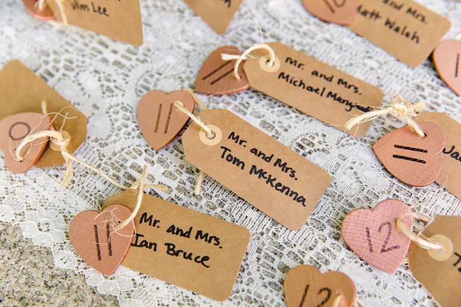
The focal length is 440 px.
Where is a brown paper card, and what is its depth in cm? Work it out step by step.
Location: (257, 168)
Edge pixels: (189, 126), (314, 204)
Span in the image = sqrt((314 - 189)^2 + (204 - 126)^2) = 147 px
Actual span: about 7.7 cm
Depth = focal length * actual span / span in the image = 440 * 7.7 / 147 = 23.0 cm
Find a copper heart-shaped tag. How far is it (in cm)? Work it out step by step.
Location: (379, 234)
Edge pixels: (366, 209), (396, 268)
Span in the image = sqrt((396 - 366)^2 + (268 - 209)^2) = 66 px
Actual span: about 3.3 cm
Depth = focal length * actual span / span in the image = 440 * 3.3 / 66 = 22.0 cm
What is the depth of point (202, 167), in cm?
23.2
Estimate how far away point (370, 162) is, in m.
0.24
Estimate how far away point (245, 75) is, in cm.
25.8
